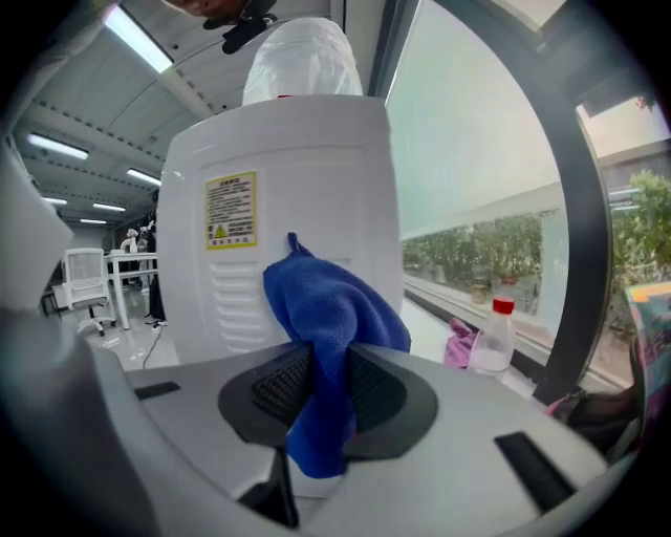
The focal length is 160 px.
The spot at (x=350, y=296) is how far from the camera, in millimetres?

110 millimetres

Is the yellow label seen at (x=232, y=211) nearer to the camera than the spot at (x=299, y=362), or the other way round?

the spot at (x=299, y=362)

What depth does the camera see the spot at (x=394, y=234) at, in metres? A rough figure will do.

0.13 metres

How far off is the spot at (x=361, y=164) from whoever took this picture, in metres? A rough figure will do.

0.12 metres

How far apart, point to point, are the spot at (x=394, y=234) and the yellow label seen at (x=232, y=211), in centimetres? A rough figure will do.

15 centimetres

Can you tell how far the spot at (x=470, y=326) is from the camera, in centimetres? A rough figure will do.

43 centimetres

